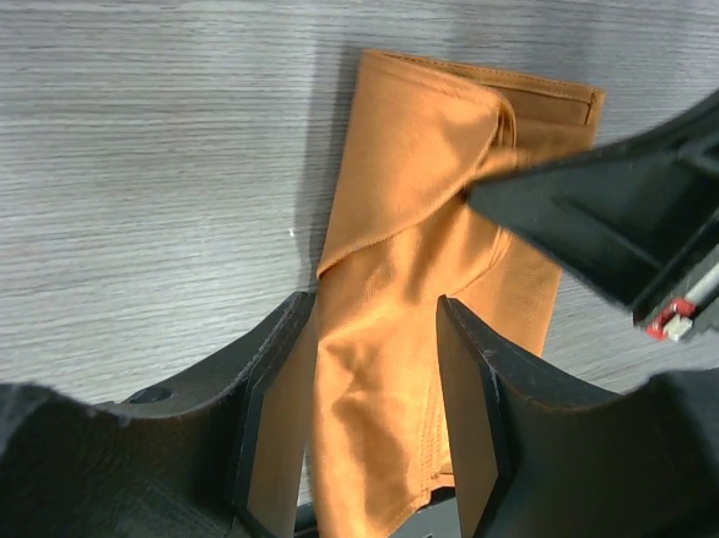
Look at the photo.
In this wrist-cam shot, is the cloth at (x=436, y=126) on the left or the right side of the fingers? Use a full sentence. For alignment with the cloth at (x=436, y=126), the direction of travel is right.
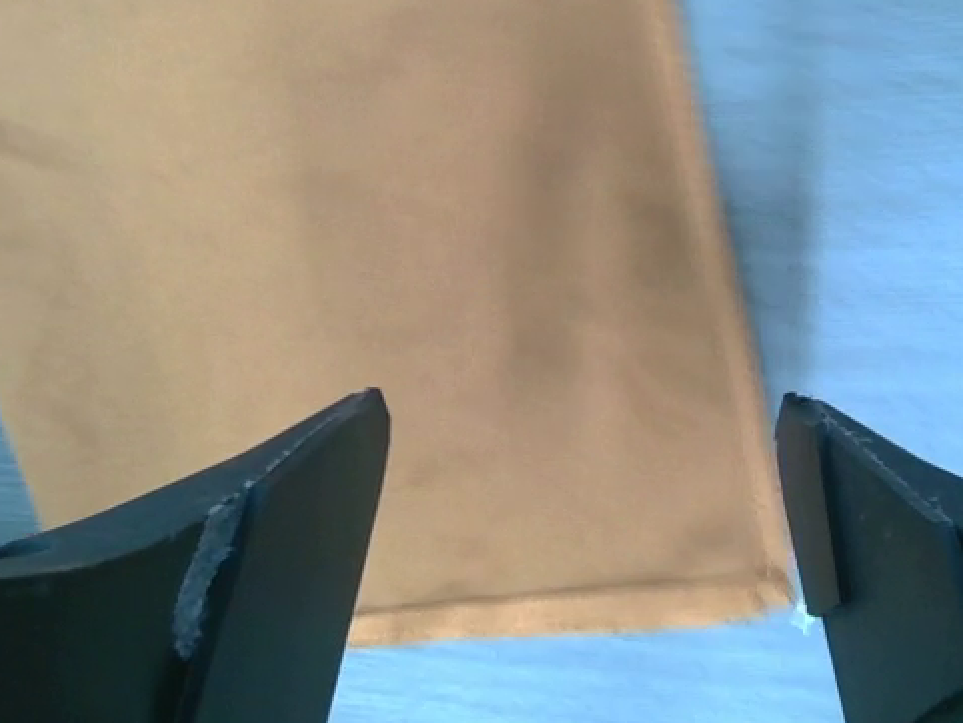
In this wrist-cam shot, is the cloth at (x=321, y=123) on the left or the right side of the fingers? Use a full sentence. For alignment with the cloth at (x=321, y=123), the direction of travel is left.
